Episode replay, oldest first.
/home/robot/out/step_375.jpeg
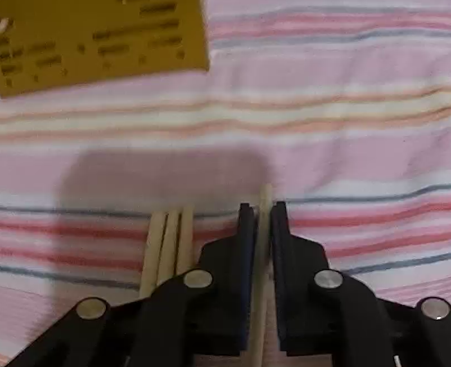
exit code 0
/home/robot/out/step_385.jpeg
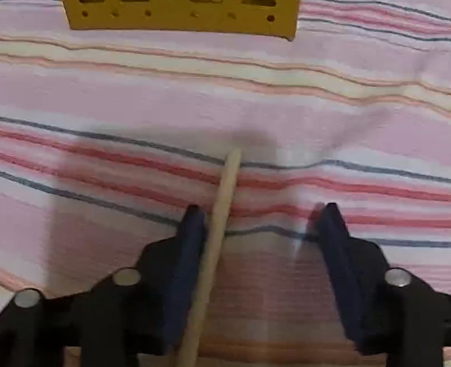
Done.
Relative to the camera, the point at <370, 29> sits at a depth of 0.192 m.
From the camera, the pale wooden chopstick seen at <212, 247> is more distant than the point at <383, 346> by 0.054 m.
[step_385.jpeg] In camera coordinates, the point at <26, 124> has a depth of 0.158 m.
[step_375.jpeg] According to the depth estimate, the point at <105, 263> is 0.137 m from the camera.
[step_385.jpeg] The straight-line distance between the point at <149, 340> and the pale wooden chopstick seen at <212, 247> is 0.053 m.
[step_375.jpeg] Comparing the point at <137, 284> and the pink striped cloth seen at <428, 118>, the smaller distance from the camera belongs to the point at <137, 284>.
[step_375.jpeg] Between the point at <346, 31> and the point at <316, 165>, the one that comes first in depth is the point at <316, 165>.
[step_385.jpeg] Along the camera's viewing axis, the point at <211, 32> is 0.193 m out.
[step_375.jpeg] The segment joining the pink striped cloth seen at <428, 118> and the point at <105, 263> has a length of 0.168 m.
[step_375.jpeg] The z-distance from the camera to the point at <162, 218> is 0.145 m.
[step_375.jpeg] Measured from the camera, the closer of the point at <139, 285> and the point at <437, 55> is the point at <139, 285>.
